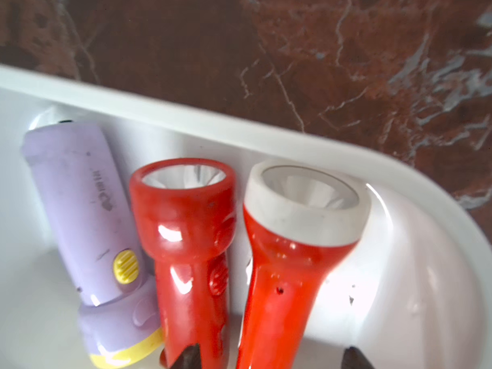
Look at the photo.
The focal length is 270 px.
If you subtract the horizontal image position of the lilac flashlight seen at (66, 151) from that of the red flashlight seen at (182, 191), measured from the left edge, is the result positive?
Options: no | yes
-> yes
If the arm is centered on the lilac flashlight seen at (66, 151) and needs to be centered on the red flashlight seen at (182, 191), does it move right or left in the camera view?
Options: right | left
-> right
